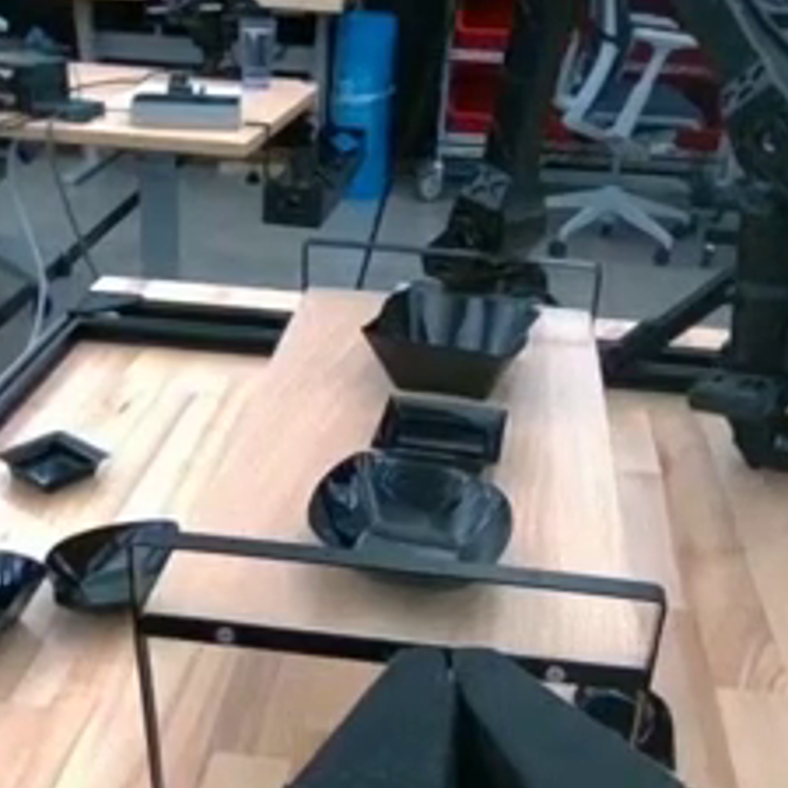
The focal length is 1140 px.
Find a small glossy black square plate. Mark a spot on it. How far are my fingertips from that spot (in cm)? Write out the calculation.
Where the fingertips would meet: pixel (458, 710), depth ≈ 11.0 cm
Small glossy black square plate: pixel (50, 464), depth ≈ 83.9 cm
Forward = object depth − fingertip depth = 83.9 − 11.0 = 72.9 cm
Right of the fingertips ≈ -23.3 cm
Down from the fingertips ≈ -5.5 cm
Total distance = √(forward² + right² + down²) = √(72.9² + (-23.3)² + (-5.5)²) = 76.7 cm
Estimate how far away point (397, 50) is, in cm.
448.4
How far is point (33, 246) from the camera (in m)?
3.35
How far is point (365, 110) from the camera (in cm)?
427.8
